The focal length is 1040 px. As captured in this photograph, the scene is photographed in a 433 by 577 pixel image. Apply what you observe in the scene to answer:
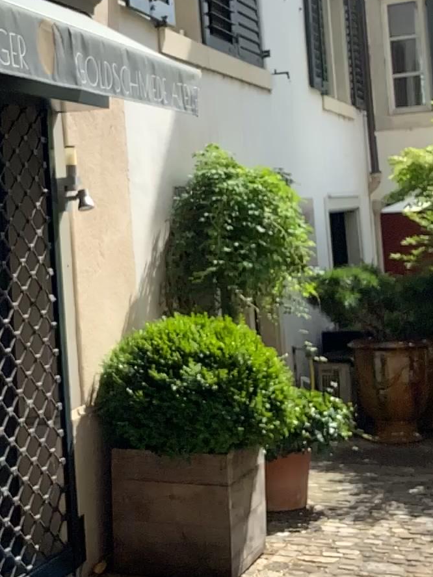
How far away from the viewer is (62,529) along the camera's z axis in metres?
4.78

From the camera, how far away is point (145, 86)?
3794 mm

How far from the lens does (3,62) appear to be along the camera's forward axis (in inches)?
111

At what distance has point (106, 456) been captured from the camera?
4.82m

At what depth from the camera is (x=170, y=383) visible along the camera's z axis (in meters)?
4.66

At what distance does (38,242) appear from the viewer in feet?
15.0

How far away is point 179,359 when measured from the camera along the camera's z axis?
4.86 m

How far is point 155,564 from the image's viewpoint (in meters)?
4.87

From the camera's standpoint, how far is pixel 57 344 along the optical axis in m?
4.73
